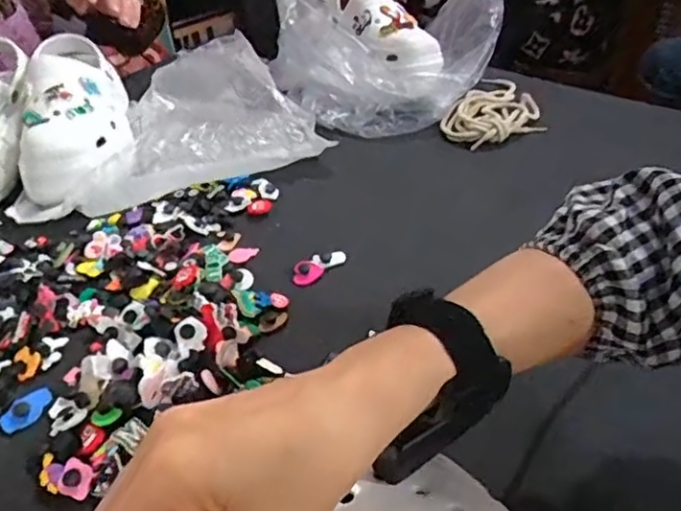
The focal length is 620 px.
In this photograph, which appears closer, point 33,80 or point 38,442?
point 38,442

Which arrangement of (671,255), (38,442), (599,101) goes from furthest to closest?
(599,101), (38,442), (671,255)

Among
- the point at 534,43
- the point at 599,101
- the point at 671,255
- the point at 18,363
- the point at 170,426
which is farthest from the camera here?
the point at 534,43

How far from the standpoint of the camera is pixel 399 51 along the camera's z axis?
2.457ft

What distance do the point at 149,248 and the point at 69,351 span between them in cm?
12.3

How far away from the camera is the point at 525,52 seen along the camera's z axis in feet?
5.09

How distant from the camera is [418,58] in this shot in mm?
746

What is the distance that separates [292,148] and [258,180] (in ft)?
0.17

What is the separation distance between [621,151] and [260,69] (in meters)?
0.46

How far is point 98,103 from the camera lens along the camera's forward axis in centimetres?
69.5

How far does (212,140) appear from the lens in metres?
0.67

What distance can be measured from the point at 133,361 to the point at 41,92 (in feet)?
1.21

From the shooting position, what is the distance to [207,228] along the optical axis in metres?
0.63

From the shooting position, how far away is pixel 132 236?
2.035 feet

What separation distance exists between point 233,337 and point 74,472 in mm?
138

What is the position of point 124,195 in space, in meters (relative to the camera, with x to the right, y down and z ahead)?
(-0.225, -0.063, 0.653)

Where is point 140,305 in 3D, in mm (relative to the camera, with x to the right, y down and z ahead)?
(-169, 42, 531)

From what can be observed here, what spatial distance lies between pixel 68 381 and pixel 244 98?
432 millimetres

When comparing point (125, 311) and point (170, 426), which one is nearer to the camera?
point (170, 426)

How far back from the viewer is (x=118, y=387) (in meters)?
0.45

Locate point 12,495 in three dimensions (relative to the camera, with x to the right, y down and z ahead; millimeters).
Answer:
(-214, 157, 418)

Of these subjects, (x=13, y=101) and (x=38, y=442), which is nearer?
(x=38, y=442)

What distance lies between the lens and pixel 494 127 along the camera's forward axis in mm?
706
